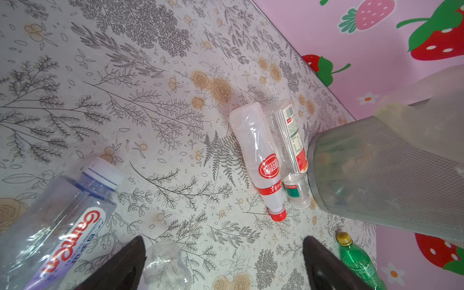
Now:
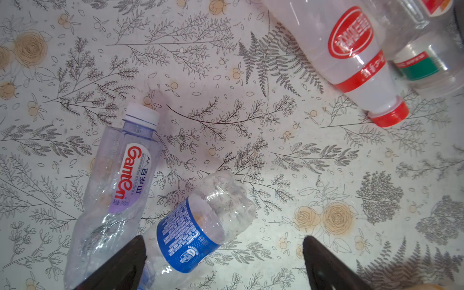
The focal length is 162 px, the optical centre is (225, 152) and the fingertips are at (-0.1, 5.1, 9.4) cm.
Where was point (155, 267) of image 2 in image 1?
out of view
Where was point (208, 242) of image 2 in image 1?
out of view
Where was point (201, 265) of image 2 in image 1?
out of view
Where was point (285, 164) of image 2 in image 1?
[215, 237]
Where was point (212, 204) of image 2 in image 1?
[145, 273]
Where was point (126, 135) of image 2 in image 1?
[90, 196]
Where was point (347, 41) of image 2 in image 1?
[268, 170]
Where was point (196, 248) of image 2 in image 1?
out of view
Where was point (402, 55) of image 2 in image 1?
[287, 181]
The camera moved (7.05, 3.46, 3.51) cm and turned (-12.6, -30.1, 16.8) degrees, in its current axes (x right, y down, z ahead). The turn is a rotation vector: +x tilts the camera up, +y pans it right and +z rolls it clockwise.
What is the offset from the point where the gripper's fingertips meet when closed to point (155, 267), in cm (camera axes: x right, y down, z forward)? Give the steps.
Match in image 1: out of view, so can't triangulate
Depth by eye ≈ 15.3 cm
Right of the camera ≈ -6.6 cm
Down from the camera ≈ 10.2 cm
From the fingertips = (right, down, depth) − fingertips = (-6.6, 10.2, 15.3) − (-0.1, 5.1, 9.4) = (-6.5, 5.1, 5.9) cm
Would the fingertips close on that exact spot? no
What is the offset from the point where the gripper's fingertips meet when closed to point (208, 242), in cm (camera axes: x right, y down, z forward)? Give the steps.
Match in image 1: out of view, so can't triangulate
Depth by eye ≈ 14.6 cm
Right of the camera ≈ -1.5 cm
Down from the camera ≈ 7.6 cm
From the fingertips = (right, down, depth) − fingertips = (-1.5, 7.6, 14.6) − (-0.1, 5.1, 9.4) = (-1.4, 2.5, 5.2) cm
Would the fingertips close on that exact spot? no
